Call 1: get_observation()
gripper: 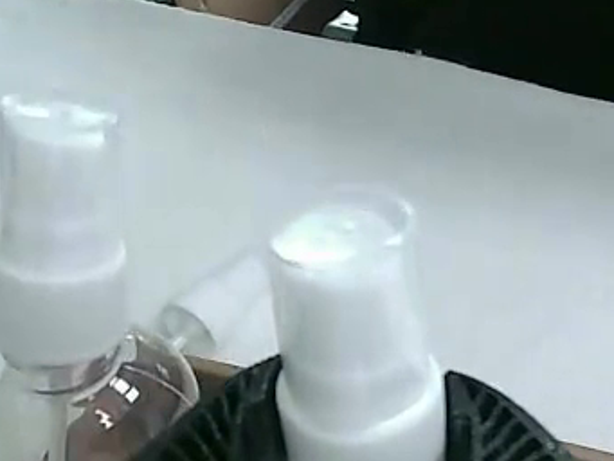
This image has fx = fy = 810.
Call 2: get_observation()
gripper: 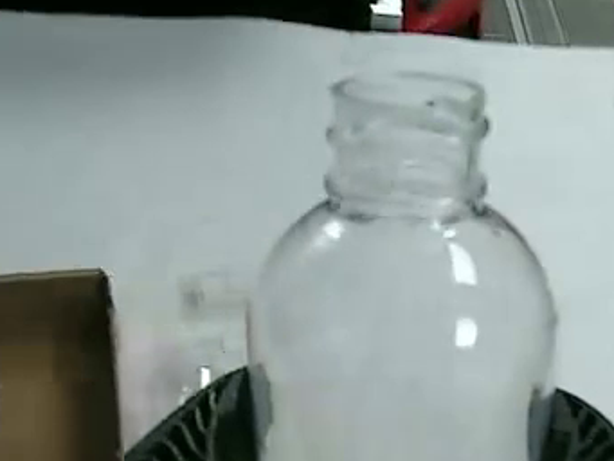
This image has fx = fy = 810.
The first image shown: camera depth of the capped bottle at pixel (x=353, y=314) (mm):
114
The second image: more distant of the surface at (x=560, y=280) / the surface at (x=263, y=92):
surface at (x=263, y=92)
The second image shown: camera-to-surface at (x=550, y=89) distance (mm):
550
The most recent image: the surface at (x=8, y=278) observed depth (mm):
372
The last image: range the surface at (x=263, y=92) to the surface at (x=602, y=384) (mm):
273
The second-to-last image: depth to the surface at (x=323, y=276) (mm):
112
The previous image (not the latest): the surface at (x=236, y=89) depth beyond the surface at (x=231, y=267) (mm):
100
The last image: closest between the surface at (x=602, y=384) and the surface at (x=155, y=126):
surface at (x=602, y=384)
